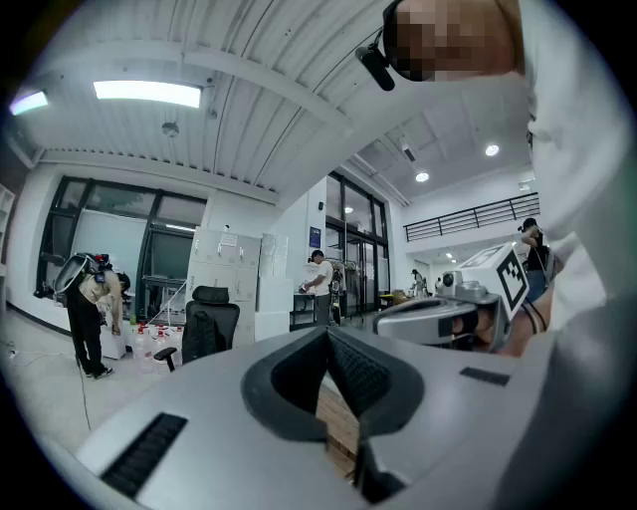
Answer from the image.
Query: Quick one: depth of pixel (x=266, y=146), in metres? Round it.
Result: Roughly 1.7 m.
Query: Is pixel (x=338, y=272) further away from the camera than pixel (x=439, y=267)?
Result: Nope
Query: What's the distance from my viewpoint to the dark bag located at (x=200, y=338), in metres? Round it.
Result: 0.9 m.
